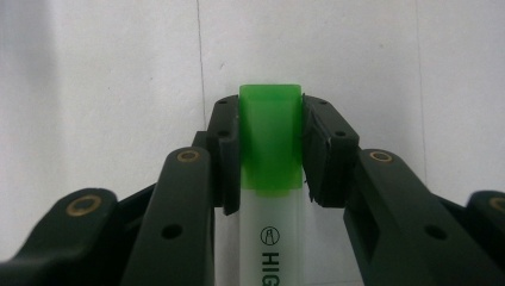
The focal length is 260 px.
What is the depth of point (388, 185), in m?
0.067
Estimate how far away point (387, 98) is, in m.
0.109
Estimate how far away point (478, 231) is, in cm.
6.3
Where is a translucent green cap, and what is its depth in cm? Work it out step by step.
Position in the image: (270, 103)
Opposite edges: (270, 85), (270, 196)
Size in the image = 196 - 85 = 111 px
Real size ≈ 4.1 cm
Depth = focal length × real size / size in the image = 260 × 4.1 / 111 = 9.6 cm
